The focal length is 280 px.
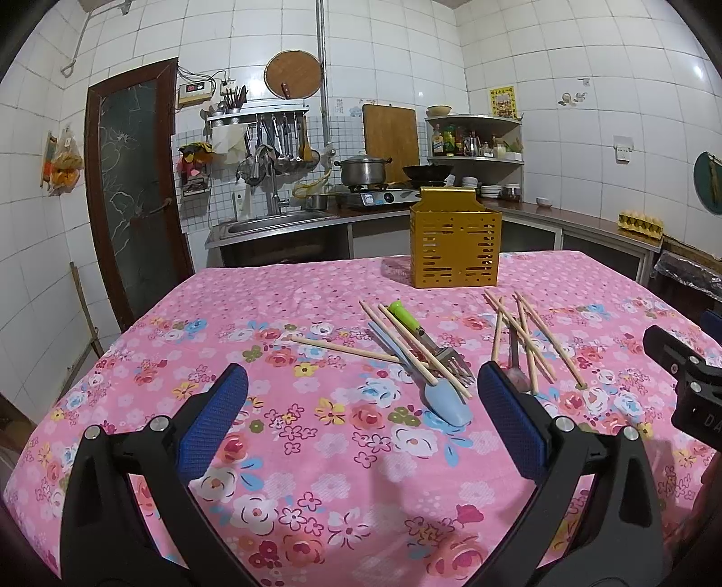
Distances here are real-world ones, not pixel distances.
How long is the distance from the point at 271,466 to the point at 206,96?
1724 millimetres

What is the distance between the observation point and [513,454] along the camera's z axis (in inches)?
2.68

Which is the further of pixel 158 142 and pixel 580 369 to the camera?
pixel 158 142

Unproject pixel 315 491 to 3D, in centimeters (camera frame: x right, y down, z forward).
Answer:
(-3.1, 13.8, 15.1)

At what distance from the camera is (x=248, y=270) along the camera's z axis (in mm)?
597

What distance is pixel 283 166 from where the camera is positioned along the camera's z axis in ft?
4.544

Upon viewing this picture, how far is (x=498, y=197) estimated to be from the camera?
188.0 centimetres

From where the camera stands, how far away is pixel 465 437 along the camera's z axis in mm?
185

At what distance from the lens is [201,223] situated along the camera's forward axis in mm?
1393

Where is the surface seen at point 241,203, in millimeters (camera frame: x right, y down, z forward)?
(-658, -467, 1399)

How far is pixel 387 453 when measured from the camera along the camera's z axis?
0.181 meters

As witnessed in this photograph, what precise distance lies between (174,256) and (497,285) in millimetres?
1639

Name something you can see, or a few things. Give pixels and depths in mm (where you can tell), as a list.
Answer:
- yellow slotted utensil holder (455,244): 432 mm
- green-handled fork (418,333): 322 mm
- sink (271,221)
- door (131,194): 1133 mm
- pale blue spoon (445,402): 214 mm
- pink floral cloth (289,434): 202 mm

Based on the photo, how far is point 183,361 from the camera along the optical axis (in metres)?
0.287

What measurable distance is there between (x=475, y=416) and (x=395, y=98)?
205.6 centimetres

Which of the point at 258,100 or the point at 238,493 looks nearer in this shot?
the point at 238,493

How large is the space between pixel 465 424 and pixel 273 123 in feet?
5.272

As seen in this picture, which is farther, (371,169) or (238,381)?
(371,169)
